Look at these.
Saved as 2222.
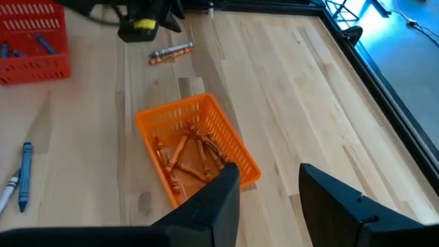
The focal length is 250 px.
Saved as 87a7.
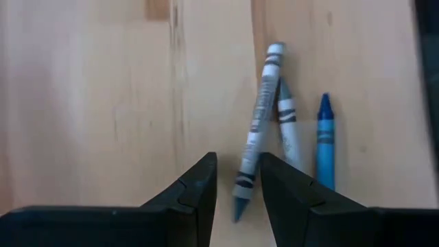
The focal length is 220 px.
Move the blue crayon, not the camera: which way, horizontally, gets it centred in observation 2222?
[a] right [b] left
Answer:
[a]
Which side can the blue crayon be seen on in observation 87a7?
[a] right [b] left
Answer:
[a]
